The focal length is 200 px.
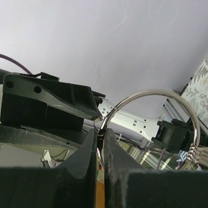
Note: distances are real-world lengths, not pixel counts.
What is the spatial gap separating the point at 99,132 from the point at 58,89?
0.105 metres

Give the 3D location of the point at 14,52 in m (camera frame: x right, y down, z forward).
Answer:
(-0.331, -0.188, 0.722)

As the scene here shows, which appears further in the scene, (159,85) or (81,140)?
(159,85)

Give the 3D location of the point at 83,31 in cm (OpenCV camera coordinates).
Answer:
(-7.2, -25.6, 70.0)

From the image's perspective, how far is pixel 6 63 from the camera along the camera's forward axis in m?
0.735

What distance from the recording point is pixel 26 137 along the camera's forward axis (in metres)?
0.213

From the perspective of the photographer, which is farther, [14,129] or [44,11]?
[44,11]

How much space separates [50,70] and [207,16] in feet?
1.975

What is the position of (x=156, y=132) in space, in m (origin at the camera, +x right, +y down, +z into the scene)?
(0.139, 0.074, 0.522)

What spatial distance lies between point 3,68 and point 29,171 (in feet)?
2.667

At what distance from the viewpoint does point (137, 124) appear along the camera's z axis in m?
0.548

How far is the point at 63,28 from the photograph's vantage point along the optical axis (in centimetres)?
69.1

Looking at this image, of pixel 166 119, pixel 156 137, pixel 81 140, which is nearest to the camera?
pixel 81 140

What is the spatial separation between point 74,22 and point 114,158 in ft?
2.233

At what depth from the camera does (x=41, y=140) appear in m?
0.211

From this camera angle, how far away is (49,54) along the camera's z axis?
0.732 meters

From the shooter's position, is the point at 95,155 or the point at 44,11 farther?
the point at 44,11

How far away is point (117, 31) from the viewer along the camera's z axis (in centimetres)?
70.4

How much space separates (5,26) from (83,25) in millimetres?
271

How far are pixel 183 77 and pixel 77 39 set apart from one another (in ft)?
1.455

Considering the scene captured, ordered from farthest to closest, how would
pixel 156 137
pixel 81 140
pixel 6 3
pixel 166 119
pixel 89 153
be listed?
pixel 166 119, pixel 6 3, pixel 156 137, pixel 81 140, pixel 89 153

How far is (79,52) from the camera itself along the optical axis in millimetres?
731

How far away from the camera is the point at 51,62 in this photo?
74.5cm
